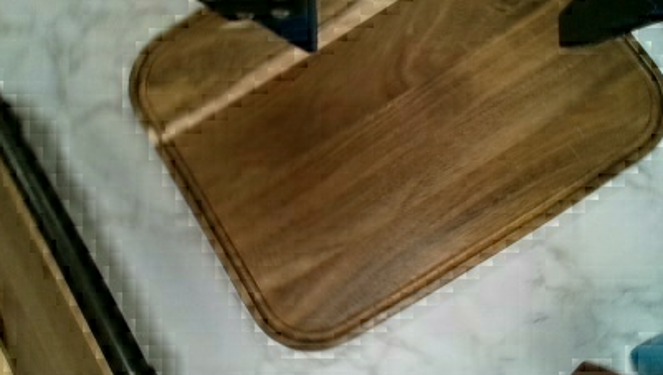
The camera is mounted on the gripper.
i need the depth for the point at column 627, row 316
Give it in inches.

16.0

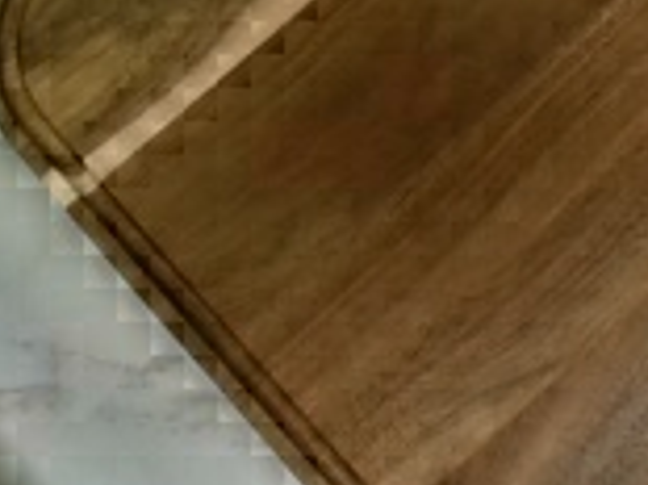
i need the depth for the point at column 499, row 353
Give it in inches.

17.3

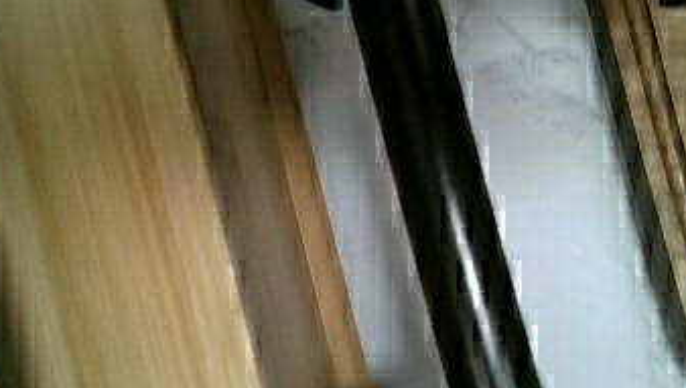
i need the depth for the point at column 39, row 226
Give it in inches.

4.3

